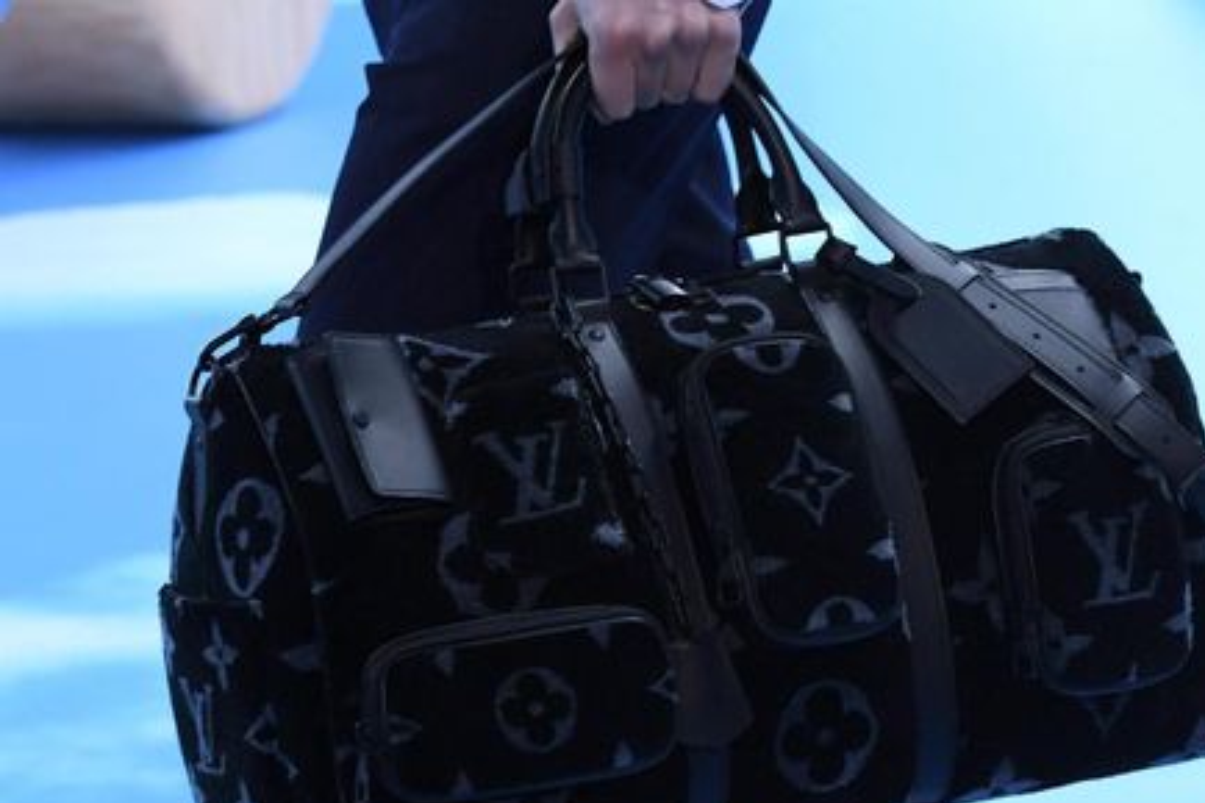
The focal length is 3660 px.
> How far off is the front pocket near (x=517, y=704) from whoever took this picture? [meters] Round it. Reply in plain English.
From where the picture was taken, the front pocket near (x=517, y=704) is about 1.6 m away.
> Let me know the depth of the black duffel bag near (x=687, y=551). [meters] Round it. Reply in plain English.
The distance between the lens and the black duffel bag near (x=687, y=551) is 1.7 m.
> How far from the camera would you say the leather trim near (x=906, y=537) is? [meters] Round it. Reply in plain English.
The scene depth at the leather trim near (x=906, y=537) is 1.7 m.
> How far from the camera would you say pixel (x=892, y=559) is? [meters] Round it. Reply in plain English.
Pixel (x=892, y=559) sits 1.7 m from the camera.
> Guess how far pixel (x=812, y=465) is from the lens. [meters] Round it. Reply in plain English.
The z-distance from the camera to pixel (x=812, y=465) is 1.7 m.
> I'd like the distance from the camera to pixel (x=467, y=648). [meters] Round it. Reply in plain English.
The camera's distance to pixel (x=467, y=648) comes out to 1.6 m.
